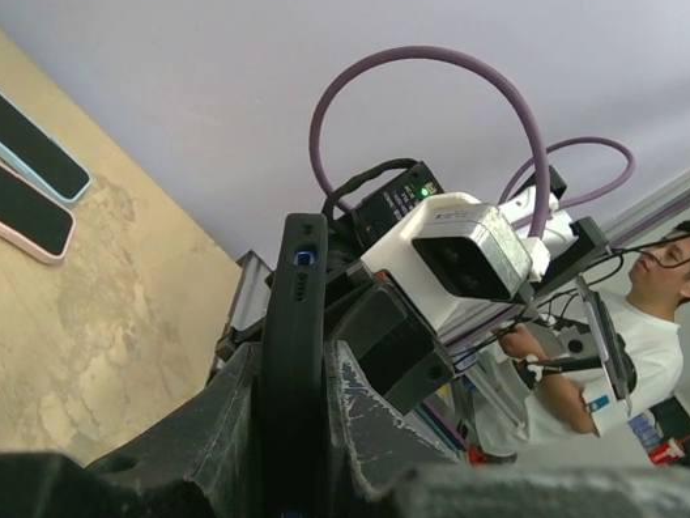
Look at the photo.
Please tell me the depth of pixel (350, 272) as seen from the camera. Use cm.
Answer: 26.6 centimeters
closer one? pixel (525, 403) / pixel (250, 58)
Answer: pixel (250, 58)
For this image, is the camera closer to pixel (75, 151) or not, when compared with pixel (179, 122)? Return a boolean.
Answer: true
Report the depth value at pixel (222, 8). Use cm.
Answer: 67.8 centimeters
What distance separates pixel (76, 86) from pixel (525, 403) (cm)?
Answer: 145.1 centimeters
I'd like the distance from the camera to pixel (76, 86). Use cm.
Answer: 71.6 centimeters
